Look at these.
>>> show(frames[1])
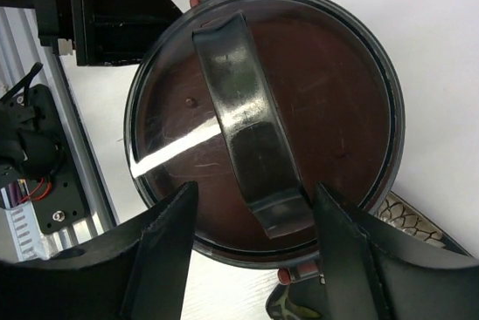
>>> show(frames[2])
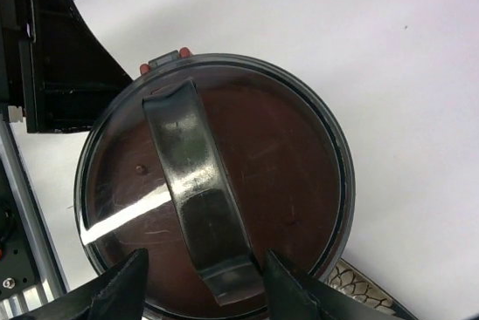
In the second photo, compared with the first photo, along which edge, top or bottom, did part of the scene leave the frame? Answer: Bottom
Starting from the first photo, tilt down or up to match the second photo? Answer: Up
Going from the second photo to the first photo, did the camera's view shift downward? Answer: Yes
